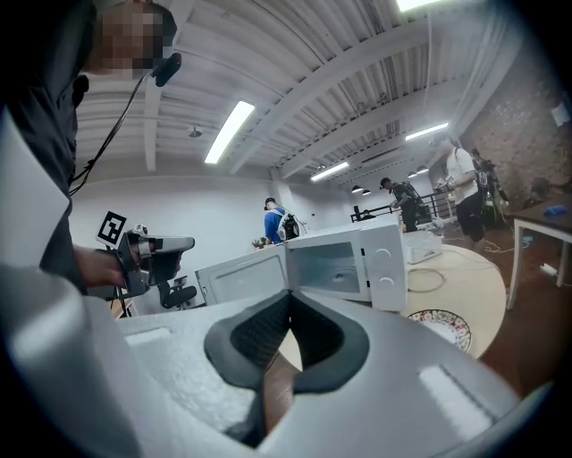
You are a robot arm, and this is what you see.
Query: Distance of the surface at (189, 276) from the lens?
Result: 2.08 metres
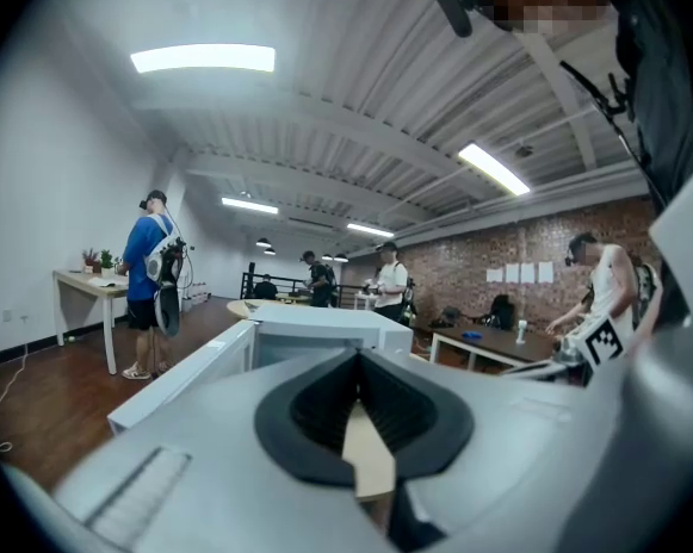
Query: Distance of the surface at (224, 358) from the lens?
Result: 0.22 metres
